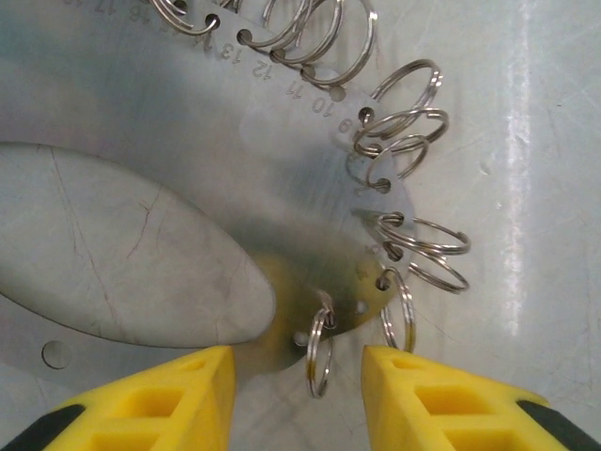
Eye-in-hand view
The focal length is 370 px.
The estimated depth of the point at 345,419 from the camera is 11.0 cm.
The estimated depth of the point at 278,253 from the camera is 10.7 cm.
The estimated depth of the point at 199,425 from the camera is 6.4 cm.
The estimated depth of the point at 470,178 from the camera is 10.0 cm.
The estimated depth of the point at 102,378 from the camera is 11.6 cm.
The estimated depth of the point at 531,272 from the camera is 10.1 cm.
